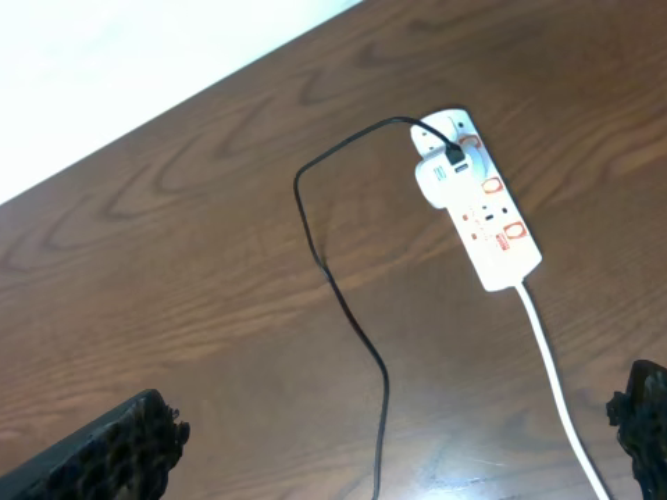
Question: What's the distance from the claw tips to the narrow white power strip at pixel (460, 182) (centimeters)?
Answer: 38.2 centimeters

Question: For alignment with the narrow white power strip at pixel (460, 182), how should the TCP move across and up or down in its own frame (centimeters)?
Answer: 7.8 centimeters right, 5.8 centimeters down

